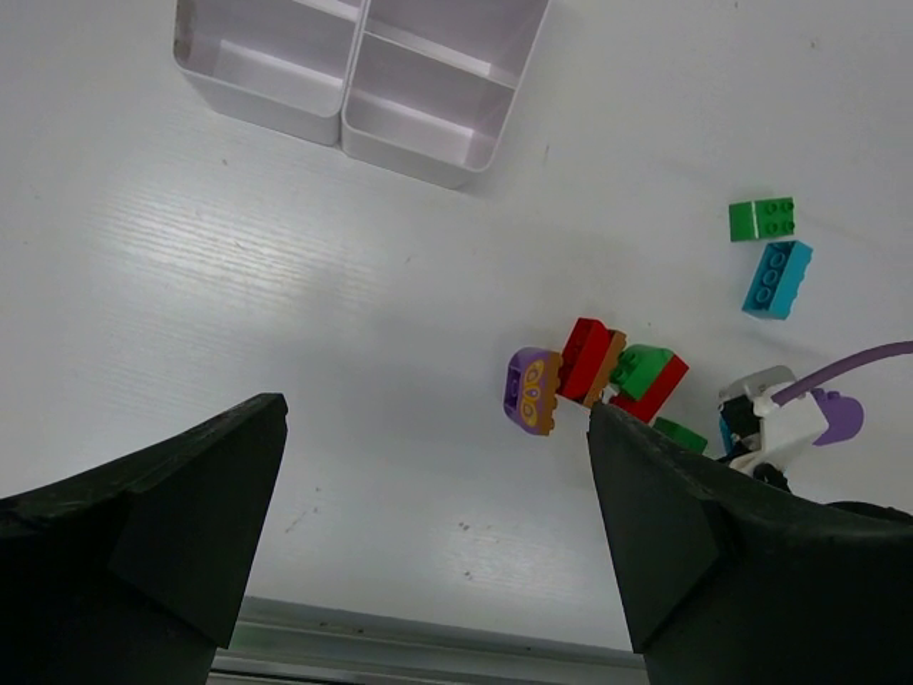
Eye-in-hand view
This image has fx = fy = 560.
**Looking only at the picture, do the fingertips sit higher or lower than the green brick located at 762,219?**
In the picture, the fingertips appear lower than the green brick located at 762,219.

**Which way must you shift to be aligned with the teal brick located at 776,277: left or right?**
My answer: right.

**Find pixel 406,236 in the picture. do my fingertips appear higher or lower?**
In the picture, the fingertips appear lower than pixel 406,236.

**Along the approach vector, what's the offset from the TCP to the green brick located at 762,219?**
Around 29.2 cm forward.

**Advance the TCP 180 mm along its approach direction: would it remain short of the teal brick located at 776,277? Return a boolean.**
True

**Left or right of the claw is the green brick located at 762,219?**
Right, as far as I can tell.

